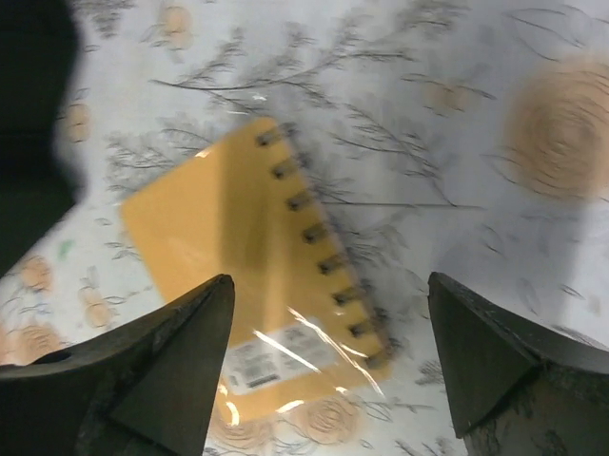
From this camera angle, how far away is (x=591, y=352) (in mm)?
73

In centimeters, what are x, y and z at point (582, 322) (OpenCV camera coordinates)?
(9.7, 3.3, 13.6)

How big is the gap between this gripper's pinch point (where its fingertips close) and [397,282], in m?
0.03

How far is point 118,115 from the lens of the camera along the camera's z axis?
18.0cm

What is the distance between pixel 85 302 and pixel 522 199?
0.638 feet

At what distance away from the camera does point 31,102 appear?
0.547ft

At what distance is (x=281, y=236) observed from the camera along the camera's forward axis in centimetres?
15.6

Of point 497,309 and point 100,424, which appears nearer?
point 100,424

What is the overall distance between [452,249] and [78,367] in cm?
12.0

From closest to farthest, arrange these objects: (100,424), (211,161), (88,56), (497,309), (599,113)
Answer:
(100,424), (497,309), (599,113), (211,161), (88,56)

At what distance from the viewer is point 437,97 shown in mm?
141

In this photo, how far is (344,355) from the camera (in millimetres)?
156

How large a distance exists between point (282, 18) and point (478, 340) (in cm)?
13.0

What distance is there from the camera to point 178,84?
17.0cm

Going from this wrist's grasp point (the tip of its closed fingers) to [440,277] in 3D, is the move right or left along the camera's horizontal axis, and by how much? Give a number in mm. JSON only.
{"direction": "right", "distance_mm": 36}

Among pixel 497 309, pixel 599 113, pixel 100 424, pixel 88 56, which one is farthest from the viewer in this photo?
pixel 88 56

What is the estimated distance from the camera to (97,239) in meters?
0.19

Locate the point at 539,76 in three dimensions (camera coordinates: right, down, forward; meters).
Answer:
(0.078, -0.050, 0.131)

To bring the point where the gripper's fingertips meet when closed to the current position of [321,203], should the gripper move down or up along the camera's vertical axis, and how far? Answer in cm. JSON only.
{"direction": "up", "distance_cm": 2.9}

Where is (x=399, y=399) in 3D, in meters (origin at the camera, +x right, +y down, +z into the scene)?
(0.038, 0.068, 0.160)

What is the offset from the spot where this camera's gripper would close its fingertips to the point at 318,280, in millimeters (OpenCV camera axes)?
(-4, 0, 6)

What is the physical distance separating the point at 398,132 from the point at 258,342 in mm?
98

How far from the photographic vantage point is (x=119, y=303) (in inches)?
7.63

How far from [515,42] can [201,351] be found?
138 millimetres

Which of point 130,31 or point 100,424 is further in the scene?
point 130,31

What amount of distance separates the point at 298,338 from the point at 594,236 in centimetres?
11.2
